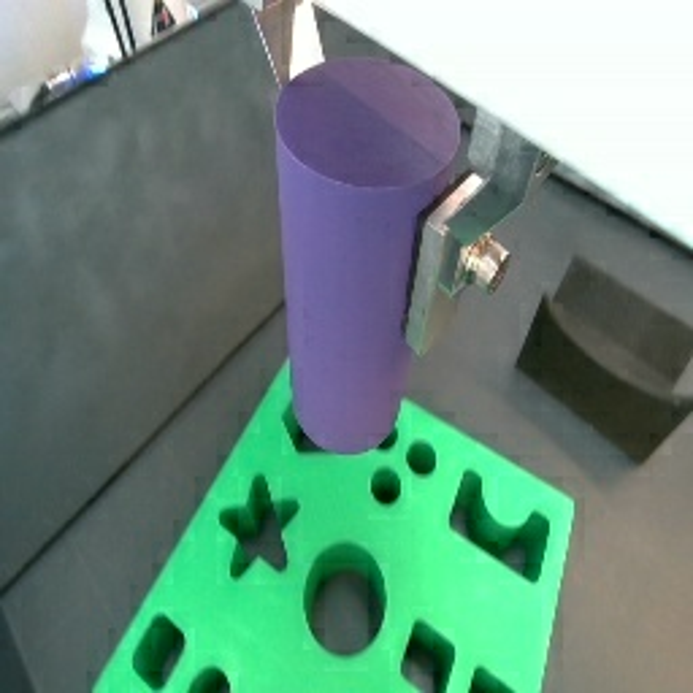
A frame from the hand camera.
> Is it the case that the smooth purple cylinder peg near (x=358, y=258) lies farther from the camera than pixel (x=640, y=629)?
no
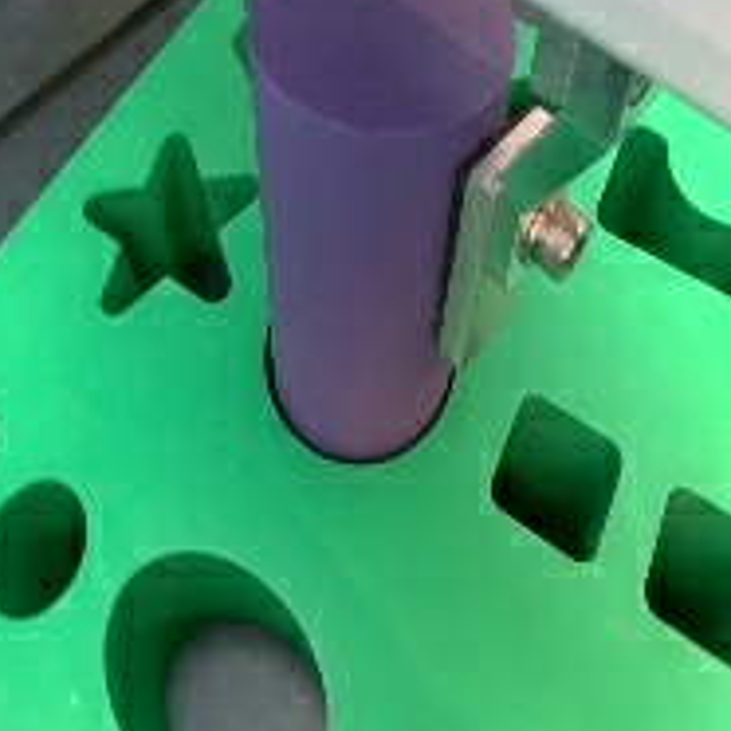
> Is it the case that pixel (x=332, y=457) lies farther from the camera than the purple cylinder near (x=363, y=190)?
yes
